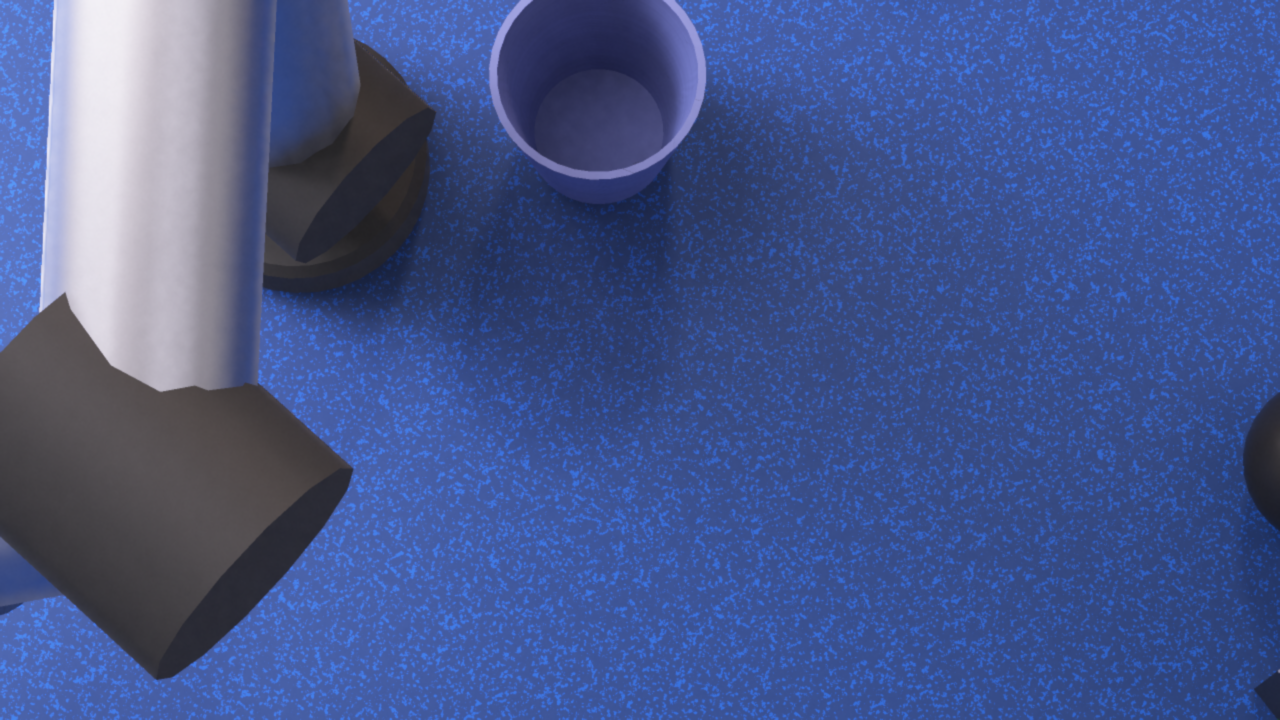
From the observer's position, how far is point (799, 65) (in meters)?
1.646

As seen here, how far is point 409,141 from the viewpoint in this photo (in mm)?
1548

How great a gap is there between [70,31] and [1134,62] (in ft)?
2.164

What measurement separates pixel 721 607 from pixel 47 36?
0.356 m

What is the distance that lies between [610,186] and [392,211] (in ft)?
0.296

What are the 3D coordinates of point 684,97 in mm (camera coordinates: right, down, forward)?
(17, -102, 1582)

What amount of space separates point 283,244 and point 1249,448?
379 millimetres

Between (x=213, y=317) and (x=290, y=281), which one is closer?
(x=213, y=317)

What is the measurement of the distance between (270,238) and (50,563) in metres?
0.512

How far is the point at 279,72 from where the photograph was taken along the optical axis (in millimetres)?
1393

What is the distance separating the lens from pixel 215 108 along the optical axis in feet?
3.559

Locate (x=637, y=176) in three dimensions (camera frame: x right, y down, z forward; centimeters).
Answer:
(-0.1, -7.0, 156.0)

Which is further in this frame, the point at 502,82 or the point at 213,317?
the point at 502,82

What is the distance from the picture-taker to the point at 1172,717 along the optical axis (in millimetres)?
1595

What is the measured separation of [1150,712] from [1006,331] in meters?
0.161

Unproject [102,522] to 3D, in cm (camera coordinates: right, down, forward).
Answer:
(-14.2, 4.3, 107.7)

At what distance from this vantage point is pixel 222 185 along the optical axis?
3.569ft

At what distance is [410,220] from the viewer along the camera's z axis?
5.290 ft

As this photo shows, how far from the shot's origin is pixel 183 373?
1086 mm

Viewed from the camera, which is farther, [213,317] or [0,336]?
[0,336]

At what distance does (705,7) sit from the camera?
64.97 inches
